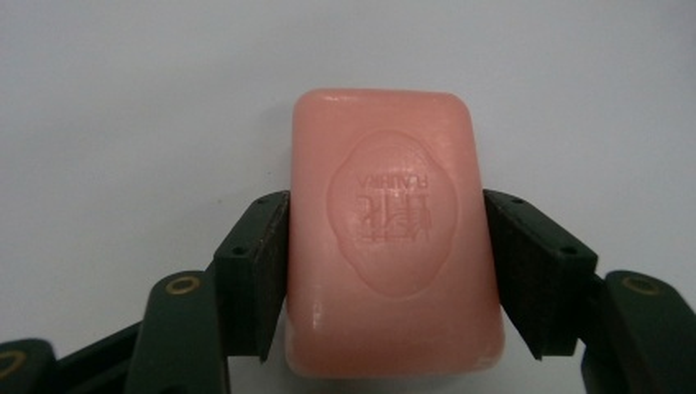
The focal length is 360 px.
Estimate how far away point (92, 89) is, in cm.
12.7
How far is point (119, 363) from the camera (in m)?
0.06
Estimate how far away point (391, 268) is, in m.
0.08
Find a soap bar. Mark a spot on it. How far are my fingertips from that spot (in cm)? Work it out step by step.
Where the fingertips would meet: pixel (378, 220), depth ≈ 11.4 cm
Soap bar: pixel (394, 238), depth ≈ 8.0 cm
Forward = object depth - fingertip depth = 8.0 - 11.4 = -3.4 cm
Right of the fingertips ≈ 0.1 cm
Down from the fingertips ≈ 0.2 cm
Distance = sqrt(forward^2 + right^2 + down^2) = sqrt((-3.4)^2 + 0.1^2 + 0.2^2) = 3.4 cm
